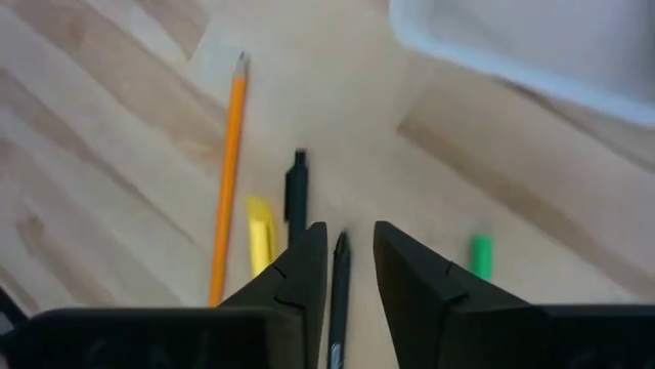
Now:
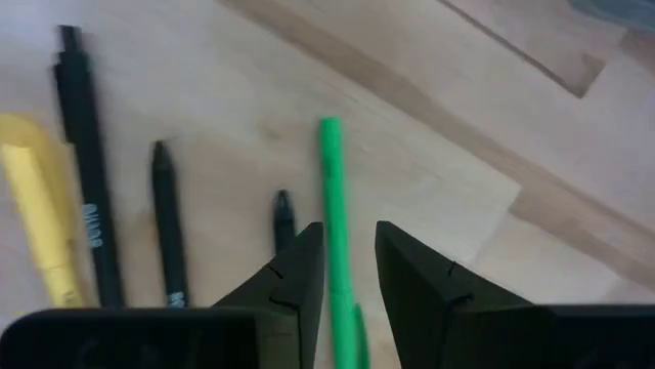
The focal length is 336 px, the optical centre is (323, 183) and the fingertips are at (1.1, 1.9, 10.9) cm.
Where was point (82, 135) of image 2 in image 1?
[295, 219]
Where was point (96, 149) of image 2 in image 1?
[302, 227]
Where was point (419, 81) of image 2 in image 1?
[575, 216]
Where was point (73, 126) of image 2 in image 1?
[290, 210]
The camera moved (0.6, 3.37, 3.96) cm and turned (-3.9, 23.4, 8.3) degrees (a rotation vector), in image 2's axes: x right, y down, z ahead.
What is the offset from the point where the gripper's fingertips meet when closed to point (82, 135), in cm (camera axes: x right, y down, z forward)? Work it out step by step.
Same point in image 1: (295, 219)
Lens distortion: small
With the camera's turn undone = (295, 219) rotated by (3.9, -23.4, -8.3) degrees = (149, 214)
Disparity in y = 214 − 135 = 79 px
Pixels from centre = 214 − 183 = 31 px
Depth = (focal length × move down − pixels from centre × move ahead) / disparity = (336 × 3.37 − 31 × 3.96) / 79 = (1132.32 − 122.76) / 79 = 1009.56 / 79 = 12.8 cm
Right of the camera = (x − centre x) × depth / focal length = (82 − 323) × 12.8 / 336 = -9.2 cm
Down from the camera = (y − centre y) × depth / focal length = (135 − 183) × 12.8 / 336 = -1.8 cm
From the fingertips = (right, down, depth) − fingertips = (-9.2, -1.8, 12.8) − (1.1, 1.9, 10.9) = (-10.3, -3.7, 1.9) cm
Between the fingers? no
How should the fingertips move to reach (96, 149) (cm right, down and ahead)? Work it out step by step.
Same point in image 1: (302, 227)
Lens distortion: small
With the camera's turn undone = (302, 227) rotated by (3.9, -23.4, -8.3) degrees = (159, 221)
Disparity in y = 221 − 149 = 72 px
Pixels from centre = 221 − 183 = 38 px
Depth = (focal length × move down − pixels from centre × move ahead) / disparity = (336 × 3.37 − 38 × 3.96) / 72 = (1132.32 − 150.48) / 72 = 981.84 / 72 = 13.6 cm
Right of the camera = (x − centre x) × depth / focal length = (96 − 323) × 13.6 / 336 = -9.2 cm
Down from the camera = (y − centre y) × depth / focal length = (149 − 183) × 13.6 / 336 = -1.4 cm
From the fingertips = (right, down, depth) − fingertips = (-9.2, -1.4, 13.6) − (1.1, 1.9, 10.9) = (-10.3, -3.3, 2.7) cm
Between the fingers? no
